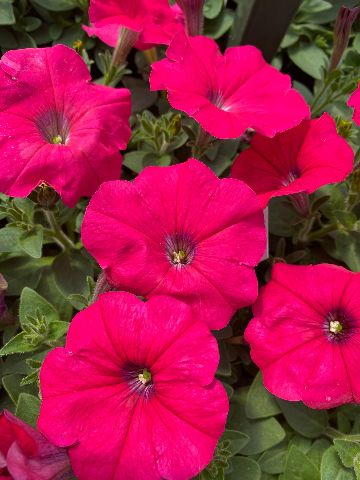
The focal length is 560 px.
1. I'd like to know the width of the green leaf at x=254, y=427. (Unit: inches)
Approximately 0.8 inches.
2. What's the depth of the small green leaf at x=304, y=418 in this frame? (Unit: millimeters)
Approximately 252 millimeters.
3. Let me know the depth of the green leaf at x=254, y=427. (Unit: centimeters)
Approximately 25.0 centimeters.
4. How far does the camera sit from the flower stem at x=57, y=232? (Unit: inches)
Approximately 10.2 inches.
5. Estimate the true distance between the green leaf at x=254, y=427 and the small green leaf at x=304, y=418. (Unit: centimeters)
Approximately 2.3 centimeters.
